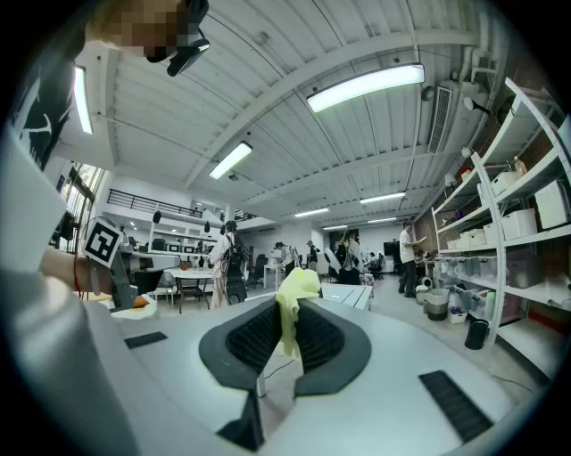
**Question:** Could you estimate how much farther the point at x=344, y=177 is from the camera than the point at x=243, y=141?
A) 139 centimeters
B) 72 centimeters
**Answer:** A) 139 centimeters

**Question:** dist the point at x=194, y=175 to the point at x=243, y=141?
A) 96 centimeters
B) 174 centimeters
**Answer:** B) 174 centimeters

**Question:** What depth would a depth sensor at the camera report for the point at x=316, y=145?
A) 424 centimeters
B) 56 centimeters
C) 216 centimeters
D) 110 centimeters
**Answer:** C) 216 centimeters

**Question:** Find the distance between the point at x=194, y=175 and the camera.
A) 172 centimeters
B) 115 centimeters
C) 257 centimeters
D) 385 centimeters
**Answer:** C) 257 centimeters

